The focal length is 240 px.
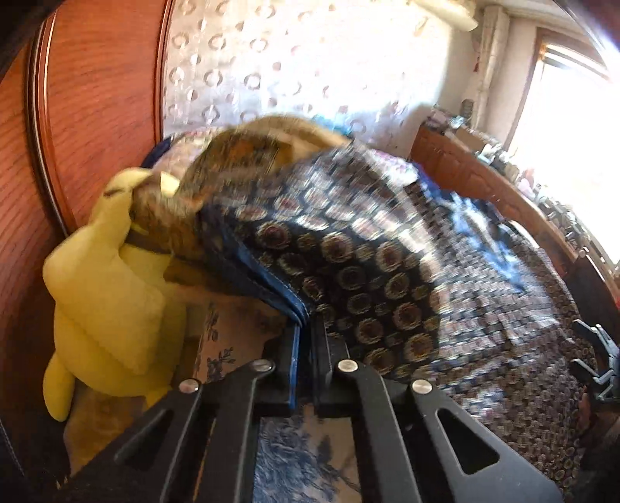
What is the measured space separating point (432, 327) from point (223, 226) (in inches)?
4.56

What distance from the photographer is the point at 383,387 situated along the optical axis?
0.206 feet

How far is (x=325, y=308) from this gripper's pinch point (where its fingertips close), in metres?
0.019

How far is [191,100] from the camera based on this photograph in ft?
4.558

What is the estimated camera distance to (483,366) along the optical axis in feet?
0.446

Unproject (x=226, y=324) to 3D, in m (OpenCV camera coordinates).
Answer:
(-0.051, 0.043, 0.139)

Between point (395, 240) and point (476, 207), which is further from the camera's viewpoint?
point (476, 207)

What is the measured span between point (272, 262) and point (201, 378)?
81 mm

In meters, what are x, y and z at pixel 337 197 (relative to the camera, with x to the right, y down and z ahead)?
(0.017, -0.034, 0.133)

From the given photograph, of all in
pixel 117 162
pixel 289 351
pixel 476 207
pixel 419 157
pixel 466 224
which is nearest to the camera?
pixel 289 351

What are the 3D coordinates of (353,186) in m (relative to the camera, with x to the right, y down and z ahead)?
(0.030, -0.045, 0.147)

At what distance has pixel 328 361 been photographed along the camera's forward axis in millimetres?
79

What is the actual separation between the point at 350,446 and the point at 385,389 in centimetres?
7.2

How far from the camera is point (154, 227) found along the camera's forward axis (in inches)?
4.45

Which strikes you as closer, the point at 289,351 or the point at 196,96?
the point at 289,351

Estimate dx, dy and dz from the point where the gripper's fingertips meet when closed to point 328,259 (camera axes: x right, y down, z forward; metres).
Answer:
(0.009, -0.034, -0.020)

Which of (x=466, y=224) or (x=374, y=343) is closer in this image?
(x=374, y=343)

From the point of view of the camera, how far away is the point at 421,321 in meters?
0.108

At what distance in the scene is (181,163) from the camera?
2.460ft

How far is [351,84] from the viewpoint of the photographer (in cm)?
152.8

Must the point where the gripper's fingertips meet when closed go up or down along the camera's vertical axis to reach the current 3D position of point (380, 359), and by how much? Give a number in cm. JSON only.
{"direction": "down", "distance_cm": 2.0}

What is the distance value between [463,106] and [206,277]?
2639 millimetres

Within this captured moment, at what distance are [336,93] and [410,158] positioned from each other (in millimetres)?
973

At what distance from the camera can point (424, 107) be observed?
168.6 centimetres

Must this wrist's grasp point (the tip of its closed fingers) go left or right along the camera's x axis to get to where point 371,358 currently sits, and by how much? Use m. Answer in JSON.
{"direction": "right", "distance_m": 0.034}

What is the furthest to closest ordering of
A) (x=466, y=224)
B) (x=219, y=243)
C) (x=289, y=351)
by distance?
(x=466, y=224)
(x=219, y=243)
(x=289, y=351)

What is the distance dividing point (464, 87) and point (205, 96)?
237.1cm
